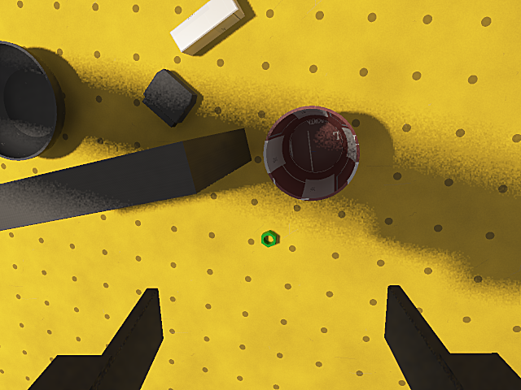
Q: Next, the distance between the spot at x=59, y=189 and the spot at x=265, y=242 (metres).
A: 0.17
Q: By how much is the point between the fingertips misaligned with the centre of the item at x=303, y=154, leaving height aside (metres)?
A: 0.04
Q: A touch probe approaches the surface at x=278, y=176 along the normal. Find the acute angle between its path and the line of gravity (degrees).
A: 86
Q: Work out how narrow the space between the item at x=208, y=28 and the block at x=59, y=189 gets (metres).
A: 0.07
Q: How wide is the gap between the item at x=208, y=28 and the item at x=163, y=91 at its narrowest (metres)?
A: 0.02
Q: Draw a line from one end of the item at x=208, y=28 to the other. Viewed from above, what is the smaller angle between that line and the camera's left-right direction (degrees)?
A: 31
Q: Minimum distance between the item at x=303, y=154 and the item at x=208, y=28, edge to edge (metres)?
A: 0.09
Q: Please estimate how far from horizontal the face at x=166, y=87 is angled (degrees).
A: 0
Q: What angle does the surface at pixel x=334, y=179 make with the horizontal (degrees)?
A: 81
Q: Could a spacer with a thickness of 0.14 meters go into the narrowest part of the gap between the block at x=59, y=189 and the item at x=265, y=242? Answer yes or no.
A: No.
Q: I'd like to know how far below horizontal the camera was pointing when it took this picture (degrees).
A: 71
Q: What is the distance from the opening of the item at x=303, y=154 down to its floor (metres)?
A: 0.06
